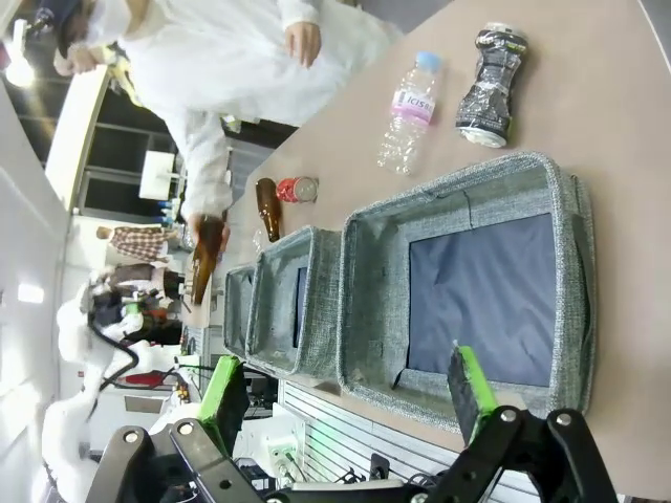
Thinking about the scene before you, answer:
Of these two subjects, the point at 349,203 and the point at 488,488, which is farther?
the point at 349,203

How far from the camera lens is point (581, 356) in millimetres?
253

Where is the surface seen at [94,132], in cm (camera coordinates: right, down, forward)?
(-367.9, -192.8, 475.6)

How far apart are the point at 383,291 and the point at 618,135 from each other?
0.341 m

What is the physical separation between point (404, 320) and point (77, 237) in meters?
5.793

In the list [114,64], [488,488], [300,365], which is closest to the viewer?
[488,488]

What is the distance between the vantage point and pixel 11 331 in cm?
268.7

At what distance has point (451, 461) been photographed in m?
0.541

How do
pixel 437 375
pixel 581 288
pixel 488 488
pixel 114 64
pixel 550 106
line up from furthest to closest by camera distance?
1. pixel 114 64
2. pixel 437 375
3. pixel 550 106
4. pixel 581 288
5. pixel 488 488

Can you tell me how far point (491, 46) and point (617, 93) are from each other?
14.0 cm

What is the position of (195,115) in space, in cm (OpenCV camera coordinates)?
(-34.2, -34.8, 83.6)

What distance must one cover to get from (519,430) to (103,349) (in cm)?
108.8

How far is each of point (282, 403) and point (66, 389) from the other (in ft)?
17.714

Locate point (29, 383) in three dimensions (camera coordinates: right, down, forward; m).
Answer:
(-3.484, 1.413, 3.143)

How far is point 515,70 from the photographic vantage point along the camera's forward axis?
332 mm

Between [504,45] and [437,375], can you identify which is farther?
[437,375]

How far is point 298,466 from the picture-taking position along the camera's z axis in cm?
95.2

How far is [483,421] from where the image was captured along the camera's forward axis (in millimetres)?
100

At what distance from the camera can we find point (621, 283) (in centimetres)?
25.1

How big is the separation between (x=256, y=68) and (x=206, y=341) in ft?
6.496

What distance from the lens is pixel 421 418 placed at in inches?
12.67

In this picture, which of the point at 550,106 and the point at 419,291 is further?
the point at 419,291

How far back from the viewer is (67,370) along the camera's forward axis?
4.547m
